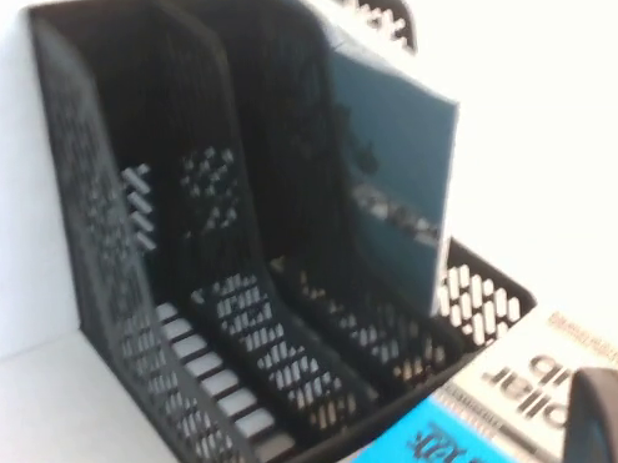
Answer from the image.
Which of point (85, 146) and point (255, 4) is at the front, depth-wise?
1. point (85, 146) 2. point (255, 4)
1.
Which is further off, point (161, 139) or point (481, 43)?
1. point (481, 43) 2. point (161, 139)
1.
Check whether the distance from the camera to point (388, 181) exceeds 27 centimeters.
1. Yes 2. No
1.
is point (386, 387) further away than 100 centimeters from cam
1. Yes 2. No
2.
